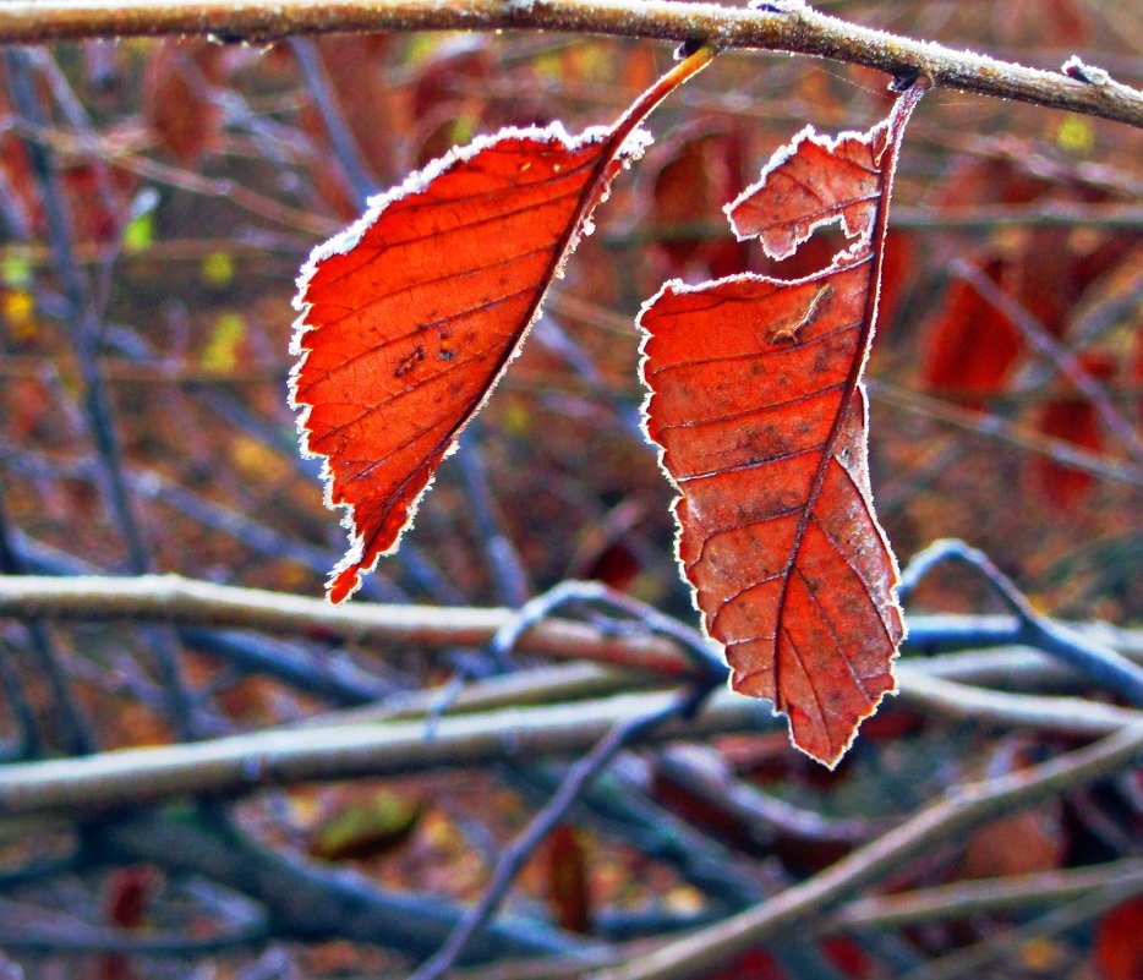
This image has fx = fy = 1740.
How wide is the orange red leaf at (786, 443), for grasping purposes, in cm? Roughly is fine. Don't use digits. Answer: three centimetres
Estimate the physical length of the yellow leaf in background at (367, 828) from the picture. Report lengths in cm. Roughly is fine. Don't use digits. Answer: four centimetres
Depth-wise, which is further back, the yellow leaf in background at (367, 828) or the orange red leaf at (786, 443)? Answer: the yellow leaf in background
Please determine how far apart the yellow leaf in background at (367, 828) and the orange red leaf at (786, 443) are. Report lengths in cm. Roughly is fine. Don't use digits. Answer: thirty-two centimetres
